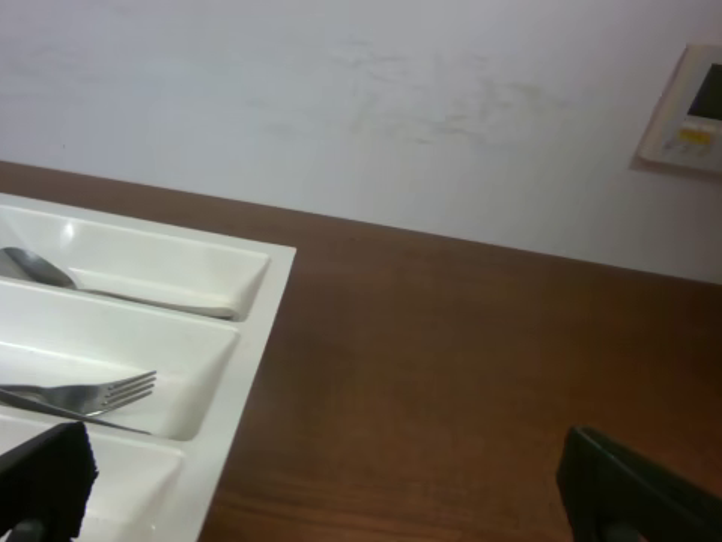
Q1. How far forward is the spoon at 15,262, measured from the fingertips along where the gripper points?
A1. The spoon at 15,262 is 11.6 inches ahead.

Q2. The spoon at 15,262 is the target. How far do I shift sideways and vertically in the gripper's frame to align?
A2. Move 10.0 inches left and 3.6 inches down.

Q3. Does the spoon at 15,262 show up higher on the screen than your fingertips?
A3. Yes.

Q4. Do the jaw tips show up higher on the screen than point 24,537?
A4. Yes.

